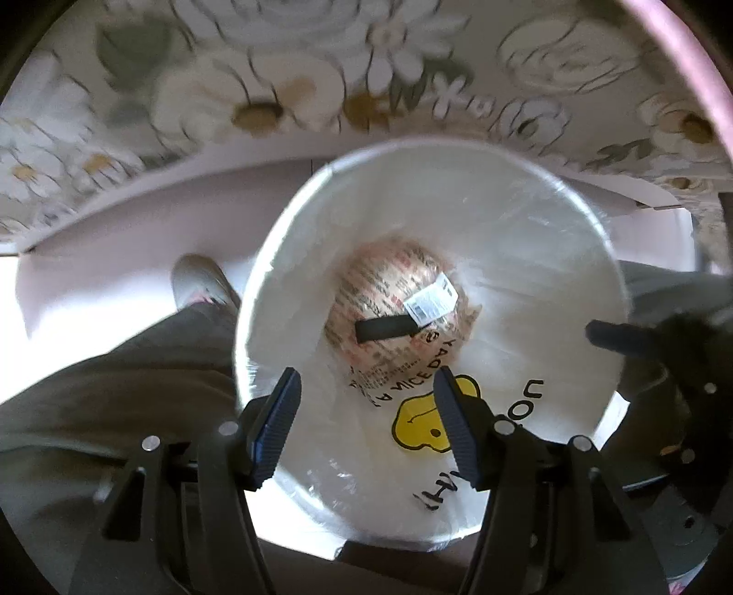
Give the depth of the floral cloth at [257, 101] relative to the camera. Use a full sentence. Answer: The distance between the lens and the floral cloth at [257, 101] is 9.0 centimeters.
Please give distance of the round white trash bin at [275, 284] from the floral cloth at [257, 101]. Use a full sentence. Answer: The segment joining the round white trash bin at [275, 284] and the floral cloth at [257, 101] has a length of 8.4 centimeters.
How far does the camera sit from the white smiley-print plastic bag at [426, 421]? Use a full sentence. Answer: In this image, the depth of the white smiley-print plastic bag at [426, 421] is roughly 26.5 centimeters.
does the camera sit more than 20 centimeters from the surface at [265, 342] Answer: No
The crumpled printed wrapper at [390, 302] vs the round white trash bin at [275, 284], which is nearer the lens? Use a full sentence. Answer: Looking at the crumpled printed wrapper at [390, 302] and the round white trash bin at [275, 284], what sits nearer the lens is the round white trash bin.
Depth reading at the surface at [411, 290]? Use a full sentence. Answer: Relative to the camera, the surface at [411, 290] sits at a depth of 39.5 centimeters.
